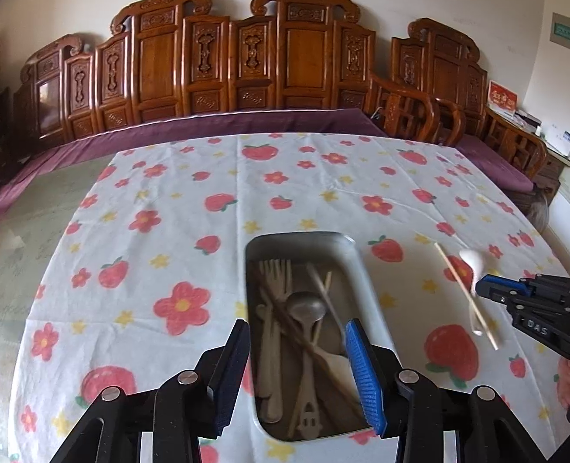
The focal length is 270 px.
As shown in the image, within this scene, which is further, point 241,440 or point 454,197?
point 454,197

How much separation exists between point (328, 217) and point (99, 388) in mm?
388

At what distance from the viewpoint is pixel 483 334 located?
10.12 inches

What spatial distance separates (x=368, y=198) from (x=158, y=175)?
411 millimetres

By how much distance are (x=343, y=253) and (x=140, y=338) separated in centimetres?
25.5

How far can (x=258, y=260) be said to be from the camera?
0.982 feet

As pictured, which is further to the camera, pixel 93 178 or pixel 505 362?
pixel 93 178

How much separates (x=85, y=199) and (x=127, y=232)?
0.648 feet

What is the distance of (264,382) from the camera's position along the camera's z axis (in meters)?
0.219

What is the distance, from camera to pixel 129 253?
13.44 inches

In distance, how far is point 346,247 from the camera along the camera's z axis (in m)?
0.302

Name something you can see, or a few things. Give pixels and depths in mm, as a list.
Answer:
- white tablecloth [177,233]: 373 mm
- carved wooden bench [291,54]: 1076 mm
- pale chopstick [469,294]: 300 mm
- grey metal tray [363,268]: 266 mm
- metal spoon [306,309]: 284 mm
- white spoon [472,263]: 324 mm

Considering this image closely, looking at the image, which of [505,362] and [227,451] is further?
[505,362]

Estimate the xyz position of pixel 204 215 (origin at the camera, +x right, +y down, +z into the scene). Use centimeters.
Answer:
(-12.5, -2.6, 40.5)

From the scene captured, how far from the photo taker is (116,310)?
271 mm

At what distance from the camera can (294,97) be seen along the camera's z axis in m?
1.184

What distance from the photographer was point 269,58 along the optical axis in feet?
3.530

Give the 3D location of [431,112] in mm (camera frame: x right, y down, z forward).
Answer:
(474, -407, 730)
